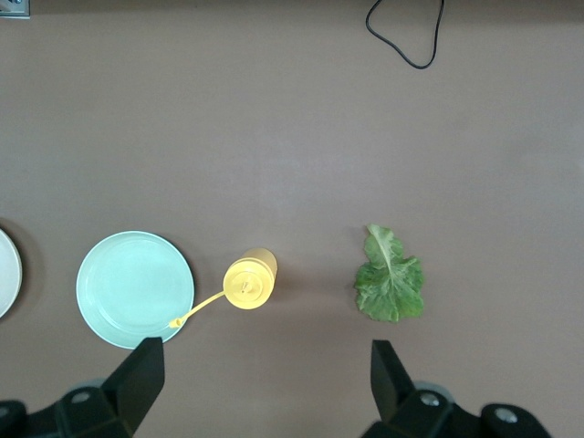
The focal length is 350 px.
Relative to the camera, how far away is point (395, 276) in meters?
0.587

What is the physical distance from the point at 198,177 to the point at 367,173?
288mm

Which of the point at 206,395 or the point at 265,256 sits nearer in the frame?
the point at 265,256

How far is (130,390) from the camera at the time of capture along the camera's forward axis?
119 mm

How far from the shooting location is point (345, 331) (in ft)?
1.996

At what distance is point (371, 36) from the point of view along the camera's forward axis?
1.953 ft

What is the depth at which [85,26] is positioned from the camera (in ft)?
1.976

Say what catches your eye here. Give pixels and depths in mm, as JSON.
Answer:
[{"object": "leaf", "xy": [390, 278], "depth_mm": 585}]

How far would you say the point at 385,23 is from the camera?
1.950 feet

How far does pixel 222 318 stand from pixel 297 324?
0.130m

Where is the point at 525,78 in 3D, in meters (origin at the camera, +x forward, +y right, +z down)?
(0.593, 0.392, -0.240)

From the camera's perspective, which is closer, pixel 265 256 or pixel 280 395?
pixel 265 256

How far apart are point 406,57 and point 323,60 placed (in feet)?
0.463

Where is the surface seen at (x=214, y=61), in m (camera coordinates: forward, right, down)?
(0.600, -0.136, -0.272)

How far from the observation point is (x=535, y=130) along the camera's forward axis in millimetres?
595

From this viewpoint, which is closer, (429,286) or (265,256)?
(265,256)

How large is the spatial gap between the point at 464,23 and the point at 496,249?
389 millimetres

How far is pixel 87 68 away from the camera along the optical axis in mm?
604
